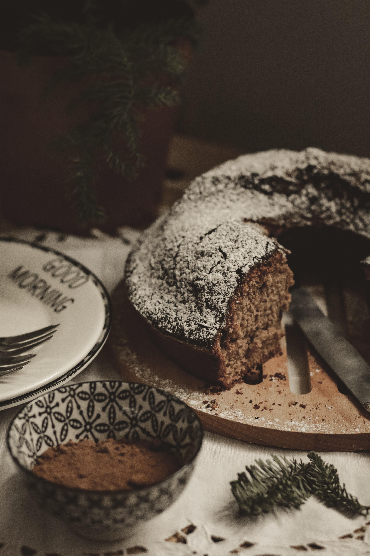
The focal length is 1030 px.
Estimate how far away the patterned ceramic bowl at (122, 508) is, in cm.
72.2
